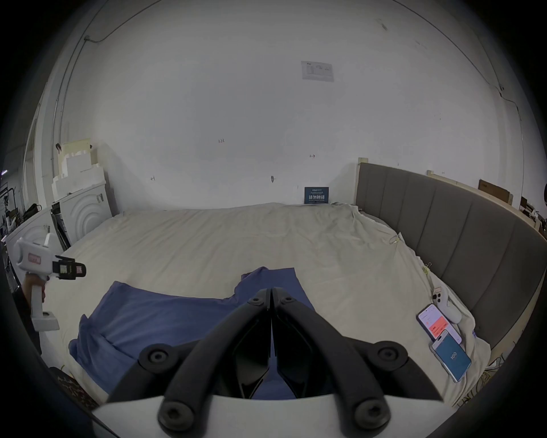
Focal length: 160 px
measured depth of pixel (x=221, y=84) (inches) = 32
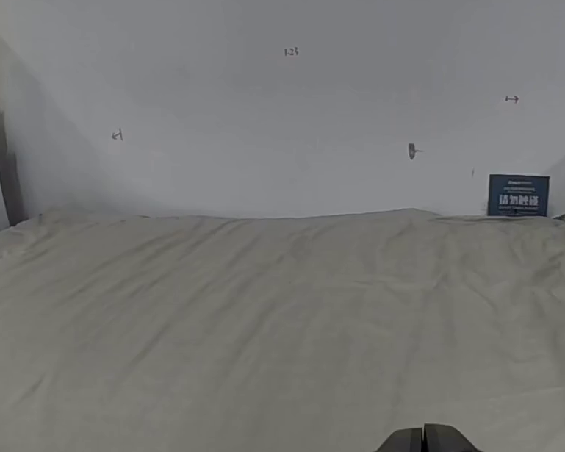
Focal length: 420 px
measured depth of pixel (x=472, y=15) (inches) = 37
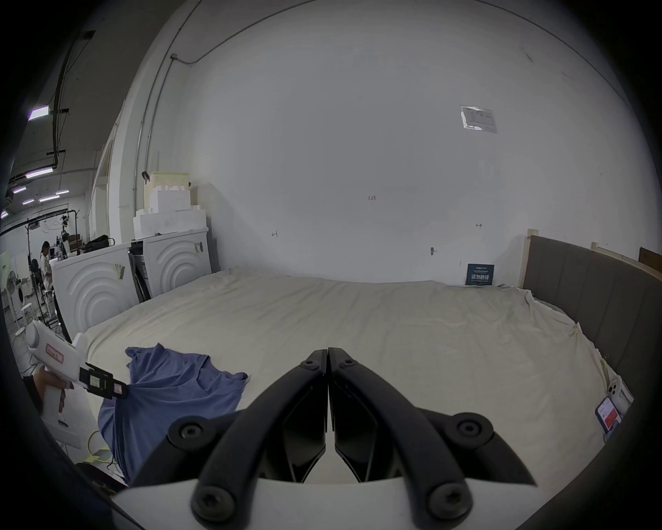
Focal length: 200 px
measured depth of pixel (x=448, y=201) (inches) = 35
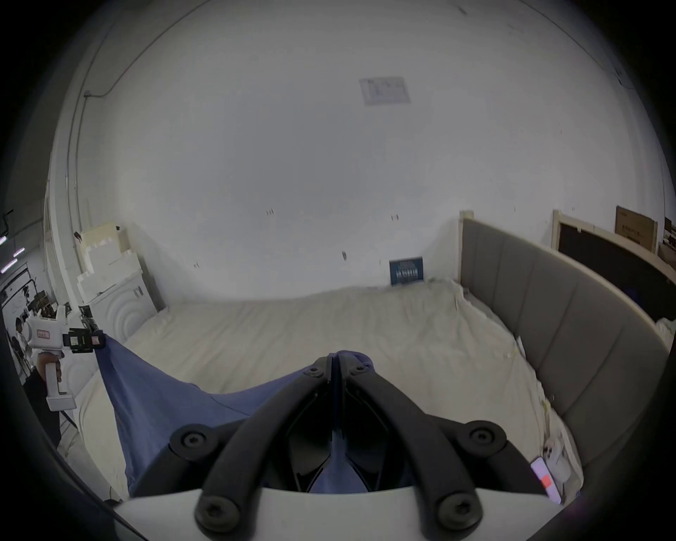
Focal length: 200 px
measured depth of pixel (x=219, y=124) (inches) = 31
